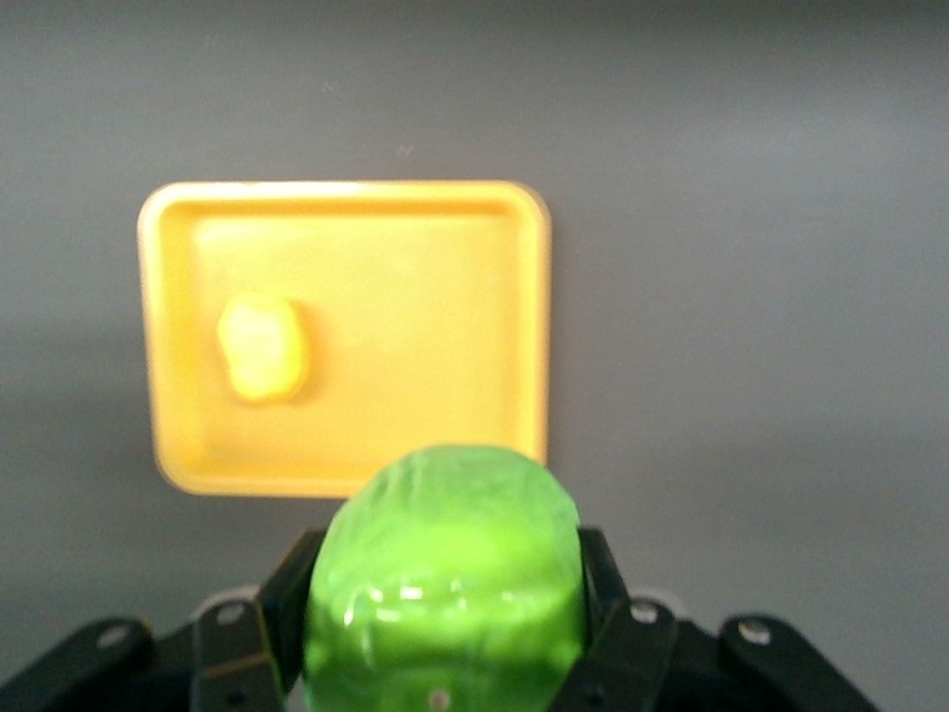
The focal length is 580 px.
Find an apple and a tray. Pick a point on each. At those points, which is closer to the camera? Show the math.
Apple: pixel (444, 582), depth ≈ 11.4 cm
Tray: pixel (430, 297), depth ≈ 49.5 cm
Comparison: 11.4 < 49.5
Closer to the camera: apple
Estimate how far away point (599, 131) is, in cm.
47.3
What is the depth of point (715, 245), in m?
0.485
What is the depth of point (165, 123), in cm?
48.1
